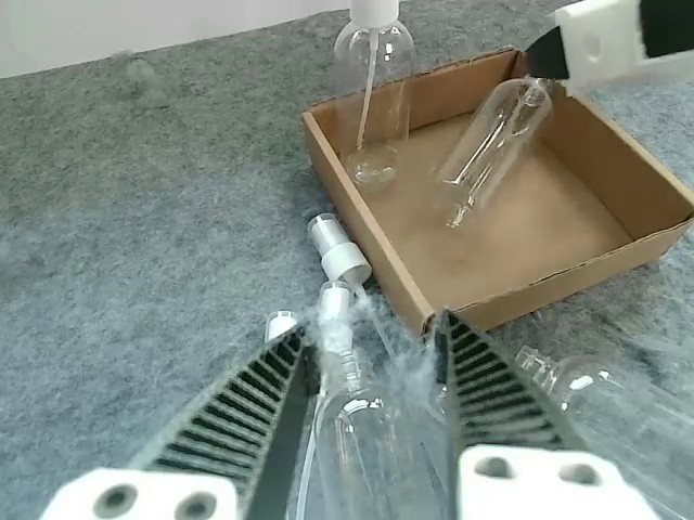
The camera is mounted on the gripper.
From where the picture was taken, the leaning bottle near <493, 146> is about 29.9 cm away.
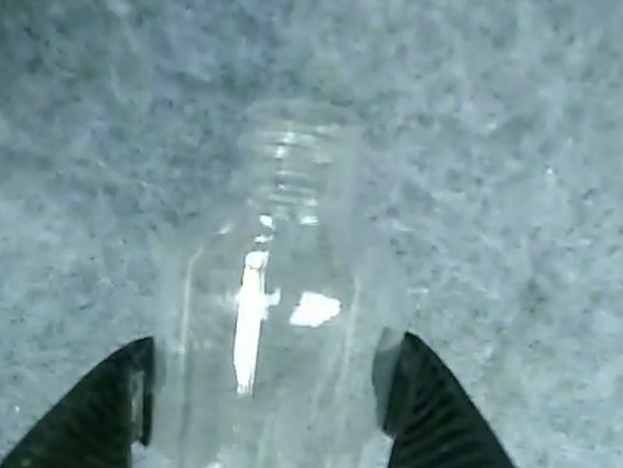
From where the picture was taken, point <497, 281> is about 14.1 cm away.
